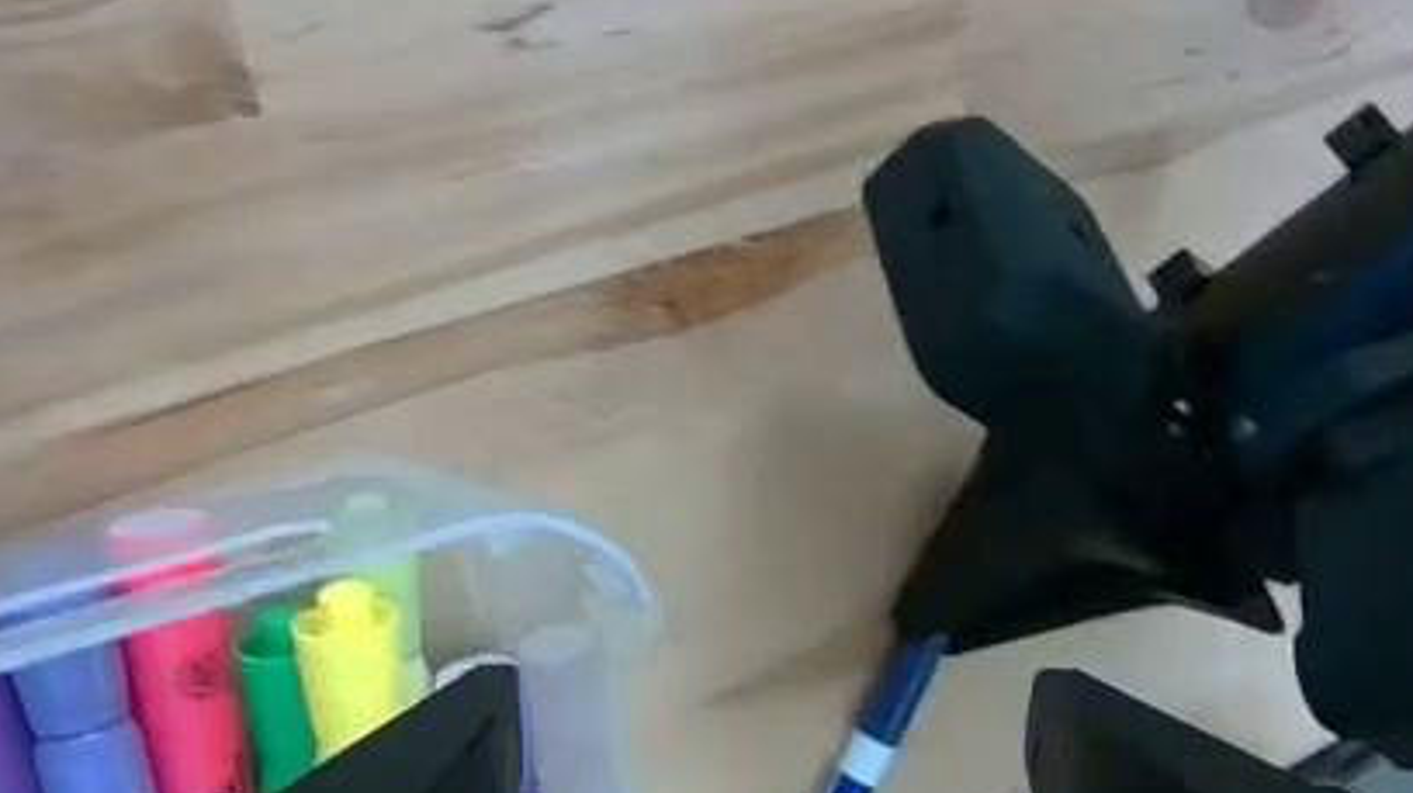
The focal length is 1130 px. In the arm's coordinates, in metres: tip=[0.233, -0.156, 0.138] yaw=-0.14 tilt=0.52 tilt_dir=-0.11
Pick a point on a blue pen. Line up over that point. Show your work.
Blue pen: at (905, 676)
Going straight down, the gripper lands at: (399, 434)
Error right in the picture ≈ 0.121 m
Error up in the picture ≈ -0.076 m
Picture right, in the arm's axes = (cos(yaw), sin(yaw)) = (cos(-0.14), sin(-0.14)) = (0.990, -0.140)
Picture up, in the arm's axes = (-sin(yaw), cos(yaw)) = (0.140, 0.990)
Move = error right × picture right + error up × picture up = 0.121 × (0.990, -0.140) + (-0.076) × (0.140, 0.990) = (0.109, -0.092) m
Target = tip + move = (0.233, -0.156) + (0.109, -0.092) = (0.342, -0.248) m
Length of the move = √(0.109² + (-0.092)²) = 0.143 m
Lined up to begin with (within 0.02 m)? 0.143 ≥ 0.02, so no
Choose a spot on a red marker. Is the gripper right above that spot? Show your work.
Red marker: at (181, 680)
Going straight down, the gripper lands at: (399, 434)
Error right in the picture ≈ -0.048 m
Error up in the picture ≈ -0.033 m
Picture right, in the arm's axes = (cos(yaw), sin(yaw)) = (cos(-0.14), sin(-0.14)) = (0.990, -0.140)
Picture up, in the arm's axes = (-sin(yaw), cos(yaw)) = (0.140, 0.990)
Move = error right × picture right + error up × picture up = -0.048 × (0.990, -0.140) + (-0.033) × (0.140, 0.990) = (-0.052, -0.026) m
Target = tip + move = (0.233, -0.156) + (-0.052, -0.026) = (0.181, -0.182) m
Length of the move = √((-0.052)² + (-0.026)²) = 0.058 m
Lined up (within 0.02 m)? 0.058 ≥ 0.02, so no
